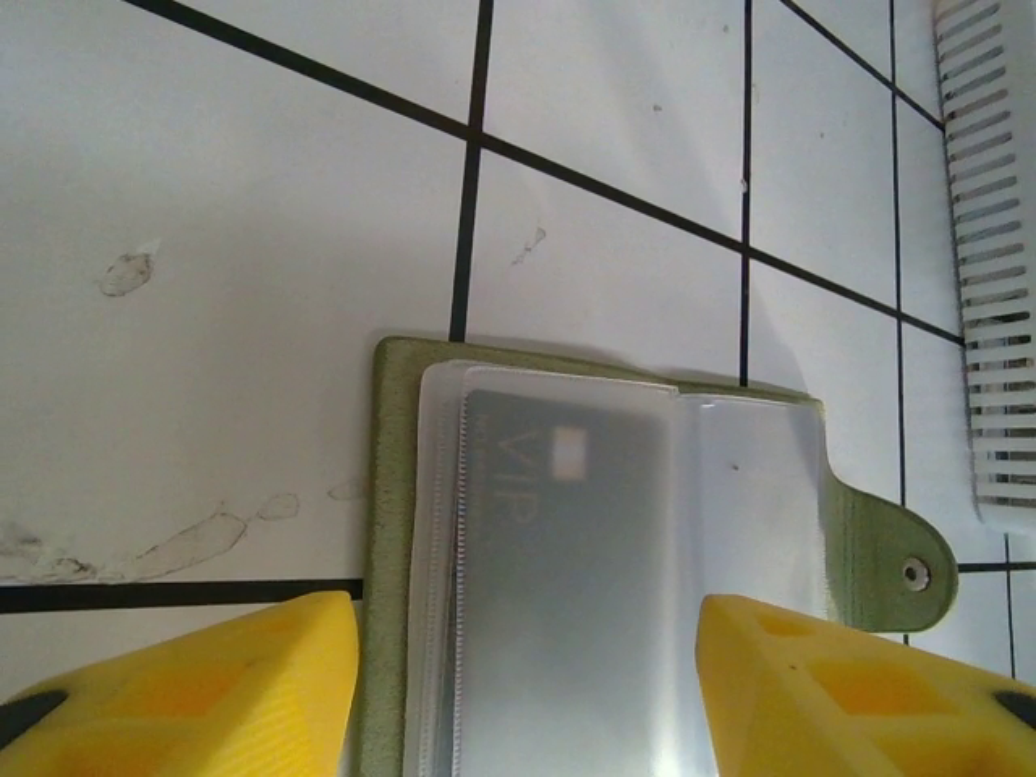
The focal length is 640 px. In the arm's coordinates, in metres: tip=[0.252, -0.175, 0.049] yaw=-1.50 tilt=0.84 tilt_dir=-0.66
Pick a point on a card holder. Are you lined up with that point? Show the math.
Card holder: at (397, 534)
Spot straight below the gripper: (423, 593)
Offset right in the picture ≈ -0.002 m
Offset up in the picture ≈ 0.011 m
Picture right, in the arm's axes = (cos(yaw), sin(yaw)) = (cos(-1.50), sin(-1.50)) = (0.071, -0.997)
Picture up, in the arm's axes = (-sin(yaw), cos(yaw)) = (0.997, 0.071)
Move = offset right × picture right + offset up × picture up = -0.002 × (0.071, -0.997) + 0.011 × (0.997, 0.071) = (0.011, 0.003) m
Target = tip + move = (0.252, -0.175) + (0.011, 0.003) = (0.263, -0.172) m
Distance to move = √(0.011² + 0.003²) = 0.011 m
Lined up (within 0.02 m)? 0.011 < 0.02, so yes
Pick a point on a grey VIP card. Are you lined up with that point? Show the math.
Grey VIP card: at (567, 551)
Spot straight below the gripper: (423, 593)
Offset right in the picture ≈ 0.032 m
Offset up in the picture ≈ 0.006 m
Picture right, in the arm's axes = (cos(yaw), sin(yaw)) = (cos(-1.50), sin(-1.50)) = (0.071, -0.997)
Picture up, in the arm's axes = (-sin(yaw), cos(yaw)) = (0.997, 0.071)
Move = offset right × picture right + offset up × picture up = 0.032 × (0.071, -0.997) + 0.006 × (0.997, 0.071) = (0.008, -0.031) m
Target = tip + move = (0.252, -0.175) + (0.008, -0.031) = (0.260, -0.206) m
Distance to move = √(0.008² + (-0.031)²) = 0.032 m
Lined up (within 0.02 m)? 0.032 ≥ 0.02, so no
